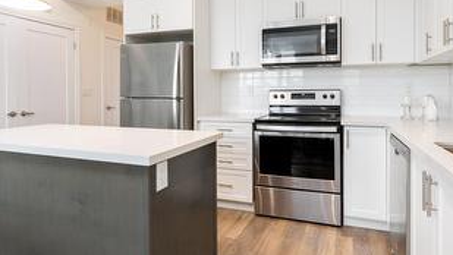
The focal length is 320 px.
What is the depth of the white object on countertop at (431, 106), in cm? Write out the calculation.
Endpoints: (429, 95), (431, 121)
Real size ~ 22.8 cm
Apparent size = sqrt((431 - 429)**2 + (121 - 95)**2) = 26 px
Distance from the camera = focal length * real size / apparent size = 320 * 22.8 / 26 = 280.6 cm
